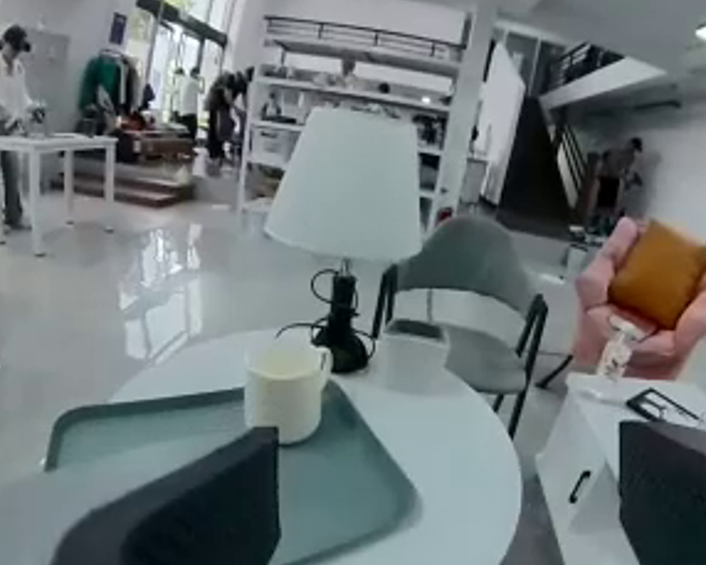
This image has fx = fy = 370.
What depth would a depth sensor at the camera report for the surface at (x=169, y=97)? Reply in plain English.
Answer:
Looks like 472.9 centimetres.
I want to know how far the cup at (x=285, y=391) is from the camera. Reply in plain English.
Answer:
It's about 37.8 centimetres away.
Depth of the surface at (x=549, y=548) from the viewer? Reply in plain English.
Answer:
Roughly 84.7 centimetres.
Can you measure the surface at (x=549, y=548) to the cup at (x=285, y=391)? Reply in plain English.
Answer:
That's roughly 100.2 centimetres.
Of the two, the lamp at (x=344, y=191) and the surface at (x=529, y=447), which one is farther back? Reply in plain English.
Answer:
The surface at (x=529, y=447) is the farther one.
